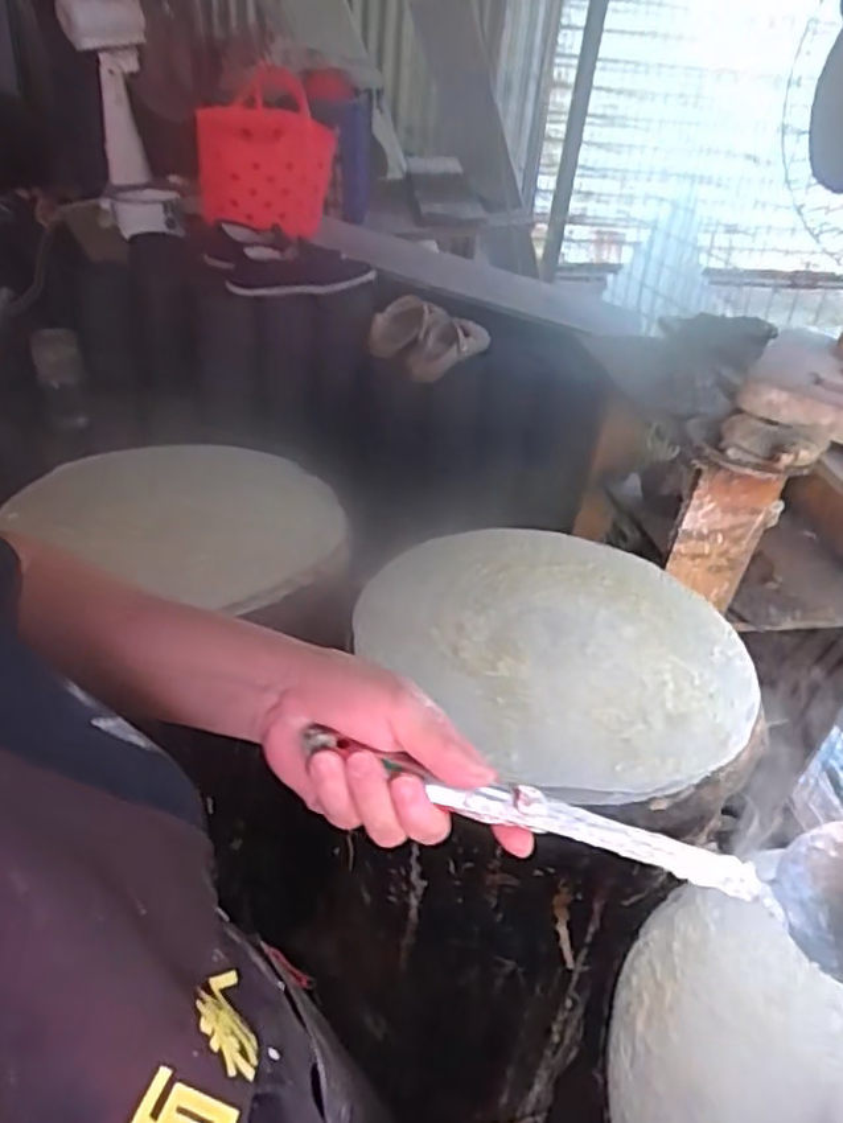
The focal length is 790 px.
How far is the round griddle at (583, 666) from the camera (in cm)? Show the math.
Edge pixels: (356, 655), (751, 658)
Actual size ≈ 38.3 cm
Apparent size = √((751 − 356)² + (658 − 655)²) = 395 px
Depth = focal length × actual size / apparent size = 790 × 38.3 / 395 = 76.6 cm
